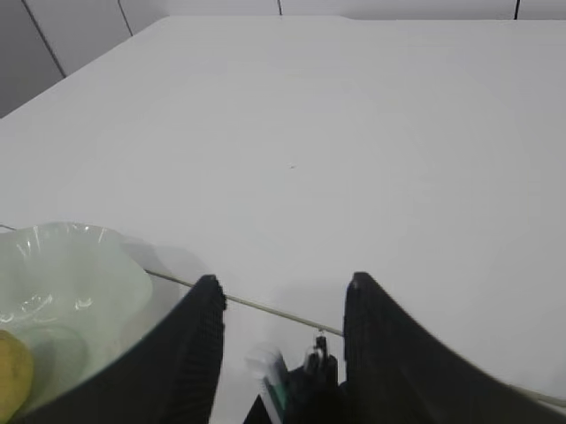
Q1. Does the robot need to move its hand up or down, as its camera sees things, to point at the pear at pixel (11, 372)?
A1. Down

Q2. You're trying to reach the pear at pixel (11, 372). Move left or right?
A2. Left

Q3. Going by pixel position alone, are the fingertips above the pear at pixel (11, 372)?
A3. Yes

